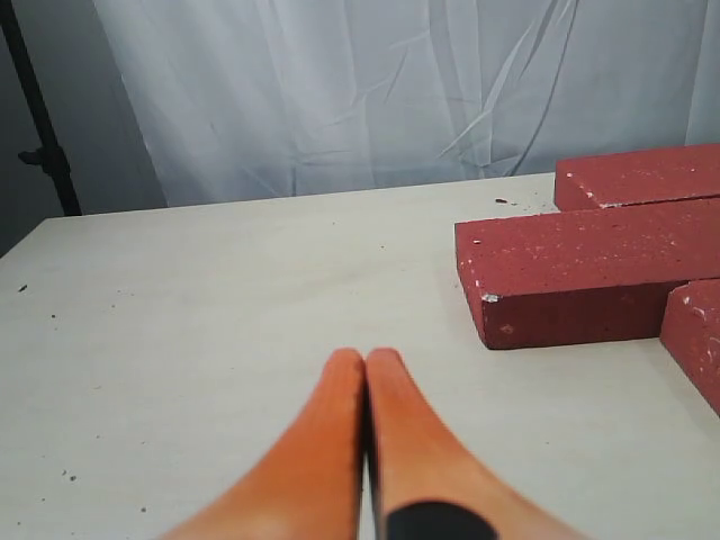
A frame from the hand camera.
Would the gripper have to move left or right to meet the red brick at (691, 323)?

Right.

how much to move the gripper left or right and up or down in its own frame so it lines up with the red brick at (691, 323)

You'd move 20.9 cm to the right and 9.9 cm down.

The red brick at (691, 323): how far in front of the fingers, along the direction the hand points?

That'd be 21.4 cm.

